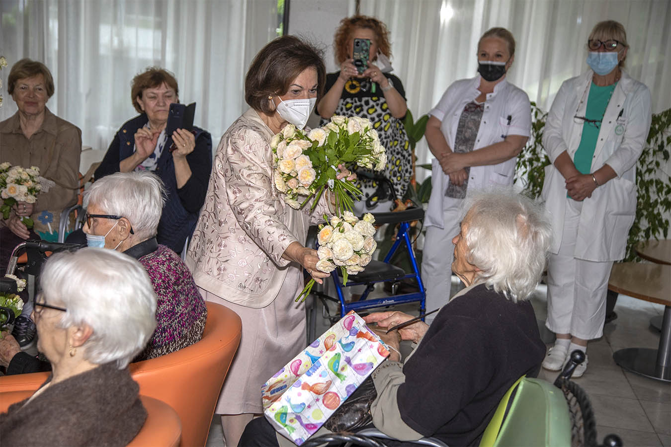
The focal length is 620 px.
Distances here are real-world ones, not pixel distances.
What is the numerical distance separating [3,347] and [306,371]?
3.76 feet

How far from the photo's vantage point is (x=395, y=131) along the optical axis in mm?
4027

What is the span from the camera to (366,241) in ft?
6.02

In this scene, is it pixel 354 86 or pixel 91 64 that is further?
pixel 91 64

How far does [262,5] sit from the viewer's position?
562 centimetres

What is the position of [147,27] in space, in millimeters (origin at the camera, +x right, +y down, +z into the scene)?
(-1677, -1757, 5555)

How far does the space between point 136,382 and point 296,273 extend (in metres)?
1.08

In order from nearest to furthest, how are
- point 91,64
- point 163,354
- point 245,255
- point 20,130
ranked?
point 163,354 → point 245,255 → point 20,130 → point 91,64

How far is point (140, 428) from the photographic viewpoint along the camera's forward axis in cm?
132

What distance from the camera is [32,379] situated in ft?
5.54

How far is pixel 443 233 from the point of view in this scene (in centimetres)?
398

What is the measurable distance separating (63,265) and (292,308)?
1.14 m

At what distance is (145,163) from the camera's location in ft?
11.1

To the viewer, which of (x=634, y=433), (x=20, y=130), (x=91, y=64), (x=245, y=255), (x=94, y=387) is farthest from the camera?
(x=91, y=64)

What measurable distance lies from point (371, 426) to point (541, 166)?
375 centimetres

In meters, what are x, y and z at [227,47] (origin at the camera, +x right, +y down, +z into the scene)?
(-0.99, -1.62, 5.71)

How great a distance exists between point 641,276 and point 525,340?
2.63 m

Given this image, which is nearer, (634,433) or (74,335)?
(74,335)

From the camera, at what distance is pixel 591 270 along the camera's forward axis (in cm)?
369

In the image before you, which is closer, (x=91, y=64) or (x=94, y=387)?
(x=94, y=387)

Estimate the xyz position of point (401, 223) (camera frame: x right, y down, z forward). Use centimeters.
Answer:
(41, 0, 390)

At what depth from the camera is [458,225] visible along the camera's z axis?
3957 millimetres

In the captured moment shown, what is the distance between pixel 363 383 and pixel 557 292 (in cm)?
230
